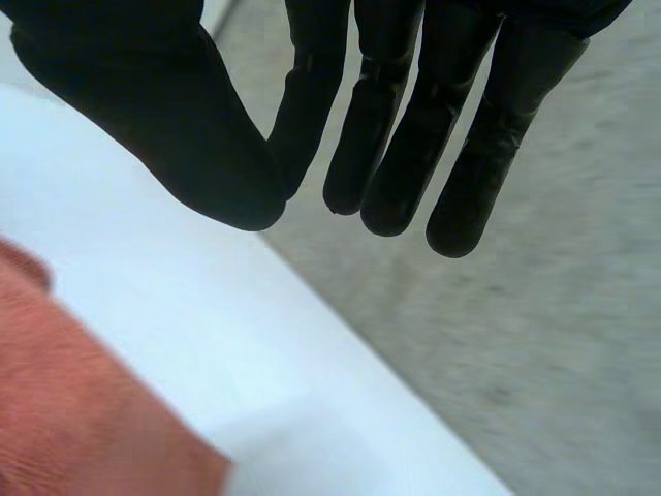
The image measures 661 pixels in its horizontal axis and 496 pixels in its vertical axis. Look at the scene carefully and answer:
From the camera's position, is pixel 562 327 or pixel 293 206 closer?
pixel 562 327

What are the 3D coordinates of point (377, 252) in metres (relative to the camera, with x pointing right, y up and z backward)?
(0.071, -0.011, -0.571)

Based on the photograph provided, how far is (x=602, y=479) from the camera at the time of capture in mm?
409

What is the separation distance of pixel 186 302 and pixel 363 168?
0.322 metres

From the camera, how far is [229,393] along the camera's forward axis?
0.342 m

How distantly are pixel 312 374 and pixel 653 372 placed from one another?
0.338 m

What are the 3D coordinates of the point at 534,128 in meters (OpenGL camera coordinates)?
(0.245, 0.137, -0.478)

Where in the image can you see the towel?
(73,403)

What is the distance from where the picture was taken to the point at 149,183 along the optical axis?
2.014 feet

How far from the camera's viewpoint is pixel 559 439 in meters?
0.432

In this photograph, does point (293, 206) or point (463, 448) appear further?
point (293, 206)

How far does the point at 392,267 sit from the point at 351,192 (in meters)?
0.423

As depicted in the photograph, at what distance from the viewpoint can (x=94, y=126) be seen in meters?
0.680

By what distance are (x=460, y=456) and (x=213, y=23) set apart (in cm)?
82.8

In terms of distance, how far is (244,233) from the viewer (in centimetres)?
65.8

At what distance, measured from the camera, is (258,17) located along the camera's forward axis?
2.464ft

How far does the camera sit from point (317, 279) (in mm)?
619

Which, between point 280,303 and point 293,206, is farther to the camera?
point 293,206
